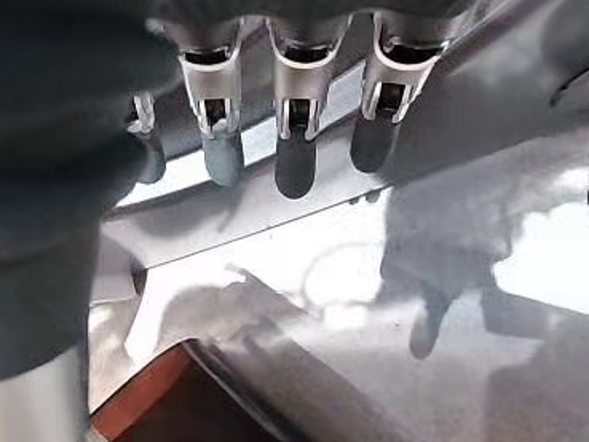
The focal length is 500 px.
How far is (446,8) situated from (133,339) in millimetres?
651

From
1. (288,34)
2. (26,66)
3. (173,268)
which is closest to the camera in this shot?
(26,66)

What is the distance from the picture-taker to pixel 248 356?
1.946 ft

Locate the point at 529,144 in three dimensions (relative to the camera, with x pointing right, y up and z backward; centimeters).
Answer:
(22.3, 6.9, -53.8)

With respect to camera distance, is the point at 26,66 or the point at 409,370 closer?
the point at 26,66

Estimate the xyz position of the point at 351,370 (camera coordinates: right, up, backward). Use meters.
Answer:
(0.064, -0.166, -0.551)

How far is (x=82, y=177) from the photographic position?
0.189 ft

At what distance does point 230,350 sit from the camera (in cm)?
60.3

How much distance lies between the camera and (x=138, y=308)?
0.67m

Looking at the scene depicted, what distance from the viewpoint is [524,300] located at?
51.4 centimetres

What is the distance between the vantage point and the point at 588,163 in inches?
20.36

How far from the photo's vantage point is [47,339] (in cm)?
6.2

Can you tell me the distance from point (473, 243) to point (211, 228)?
278mm

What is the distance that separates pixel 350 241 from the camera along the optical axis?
1.927ft

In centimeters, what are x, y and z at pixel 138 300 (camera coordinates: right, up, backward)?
(-21.6, -10.9, -67.1)

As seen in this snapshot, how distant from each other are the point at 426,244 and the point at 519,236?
84mm

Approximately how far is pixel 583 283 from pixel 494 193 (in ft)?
0.38

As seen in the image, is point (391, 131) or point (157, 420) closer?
point (391, 131)

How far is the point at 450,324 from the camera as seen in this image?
20.94 inches

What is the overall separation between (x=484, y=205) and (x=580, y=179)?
0.08 metres

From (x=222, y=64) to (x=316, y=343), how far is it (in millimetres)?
460

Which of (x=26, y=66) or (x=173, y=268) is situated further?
(x=173, y=268)

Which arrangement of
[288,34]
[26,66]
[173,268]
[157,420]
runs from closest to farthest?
[26,66] → [288,34] → [157,420] → [173,268]
